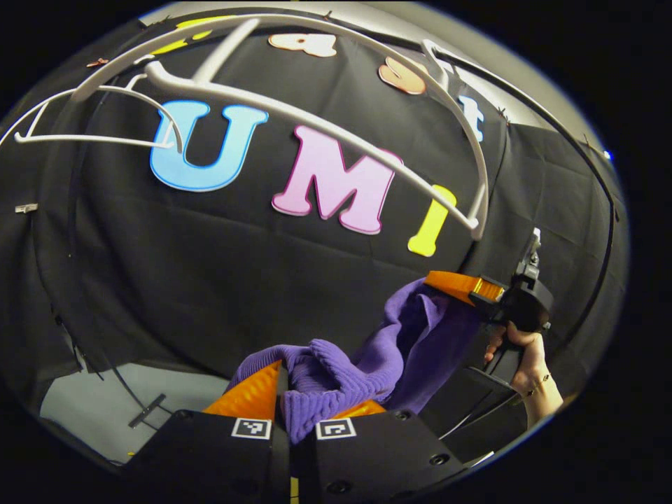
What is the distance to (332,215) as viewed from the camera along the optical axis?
591 mm

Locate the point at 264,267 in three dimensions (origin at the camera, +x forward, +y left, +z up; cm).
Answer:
(58.2, 19.3, -4.9)

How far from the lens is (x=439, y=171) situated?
669 millimetres

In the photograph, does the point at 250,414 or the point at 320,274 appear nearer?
the point at 250,414

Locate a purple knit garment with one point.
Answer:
(365,360)

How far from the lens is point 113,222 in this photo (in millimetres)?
399

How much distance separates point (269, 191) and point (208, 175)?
16.7cm

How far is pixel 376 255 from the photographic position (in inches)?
26.50

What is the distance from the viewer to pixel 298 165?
52.2cm

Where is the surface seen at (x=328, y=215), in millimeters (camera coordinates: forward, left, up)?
(587, 18, 110)

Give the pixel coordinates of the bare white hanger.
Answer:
[295, 115]

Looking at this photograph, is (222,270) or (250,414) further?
(222,270)

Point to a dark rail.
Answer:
[519,98]

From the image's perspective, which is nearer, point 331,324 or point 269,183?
point 269,183

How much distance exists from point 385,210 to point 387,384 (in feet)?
1.935

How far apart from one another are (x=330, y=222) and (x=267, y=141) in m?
0.294

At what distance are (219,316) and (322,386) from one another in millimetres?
626

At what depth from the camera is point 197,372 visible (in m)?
0.653

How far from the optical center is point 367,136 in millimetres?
567

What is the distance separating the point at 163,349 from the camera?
1.912ft
